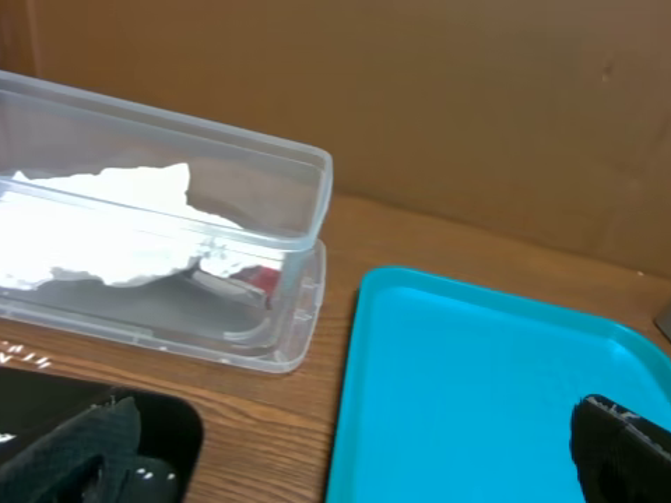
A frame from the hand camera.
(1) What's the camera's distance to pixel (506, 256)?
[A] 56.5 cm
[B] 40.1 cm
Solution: A
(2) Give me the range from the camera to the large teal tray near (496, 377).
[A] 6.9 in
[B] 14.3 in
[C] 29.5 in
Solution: B
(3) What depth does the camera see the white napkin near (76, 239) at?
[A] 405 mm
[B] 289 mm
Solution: B
